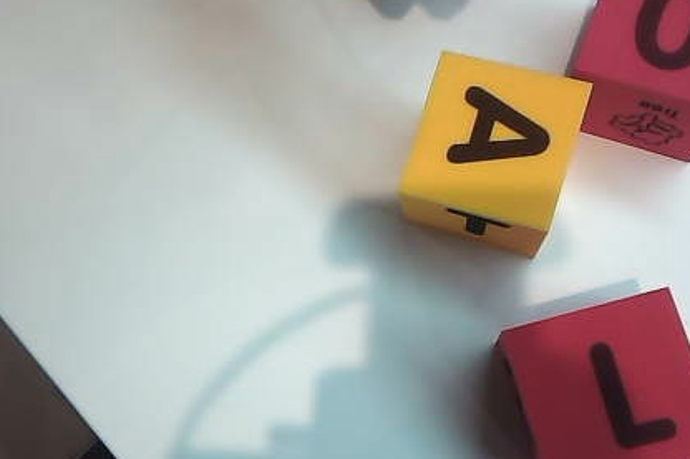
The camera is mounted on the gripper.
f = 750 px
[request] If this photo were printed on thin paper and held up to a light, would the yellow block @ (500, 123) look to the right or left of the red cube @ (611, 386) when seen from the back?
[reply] Right.
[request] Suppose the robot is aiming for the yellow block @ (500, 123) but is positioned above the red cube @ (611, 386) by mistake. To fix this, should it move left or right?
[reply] Left.
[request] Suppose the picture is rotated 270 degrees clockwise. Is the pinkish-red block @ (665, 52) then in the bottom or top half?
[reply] Top.
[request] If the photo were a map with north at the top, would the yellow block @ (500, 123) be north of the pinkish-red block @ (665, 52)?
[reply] No.
